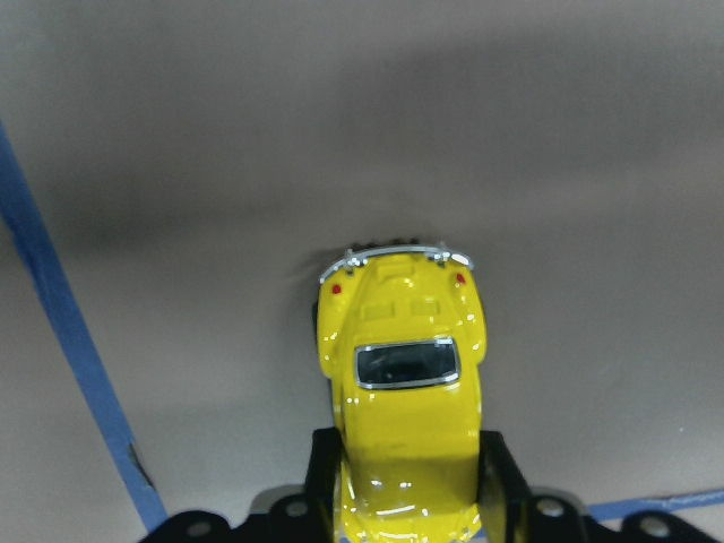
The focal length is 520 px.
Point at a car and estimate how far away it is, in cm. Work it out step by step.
Position in the image: (401, 317)
Edge pixels: (332, 393), (481, 393)
Apparent size = 481 - 332 = 149 px
True size ~ 3.9 cm
Depth = focal length * true size / apparent size = 520 * 3.9 / 149 = 13.6 cm
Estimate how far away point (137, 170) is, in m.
0.137
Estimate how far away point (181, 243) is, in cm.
14.6
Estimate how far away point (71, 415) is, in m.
0.170
